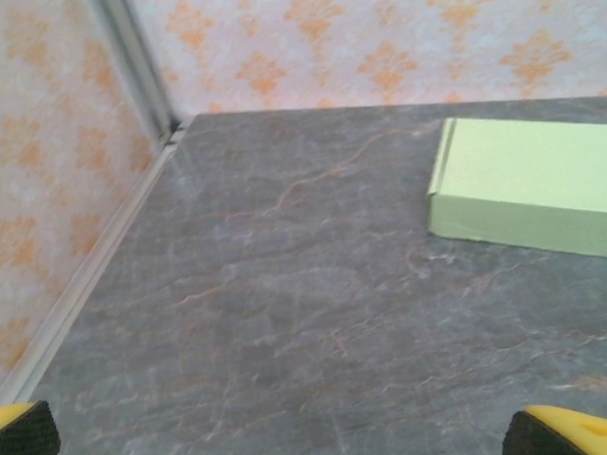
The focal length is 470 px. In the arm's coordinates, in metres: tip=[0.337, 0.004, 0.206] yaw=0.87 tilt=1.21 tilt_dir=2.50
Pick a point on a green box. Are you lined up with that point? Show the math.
Green box: at (549, 185)
Spot straight below the gripper: below the picture
Offset right in the picture ≈ 0.169 m
Offset up in the picture ≈ 0.224 m
Picture right, in the arm's axes = (cos(yaw), sin(yaw)) = (cos(0.87), sin(0.87)) = (0.645, 0.764)
Picture up, in the arm's axes = (-sin(yaw), cos(yaw)) = (-0.764, 0.645)
Move = offset right × picture right + offset up × picture up = 0.169 × (0.645, 0.764) + 0.224 × (-0.764, 0.645) = (-0.062, 0.274) m
New position = tip + move = (0.337, 0.004) + (-0.062, 0.274) = (0.275, 0.278) m
Length of the move = √((-0.062)² + 0.274²) = 0.281 m
Lined up (within 0.02 m)? 0.281 ≥ 0.02, so no
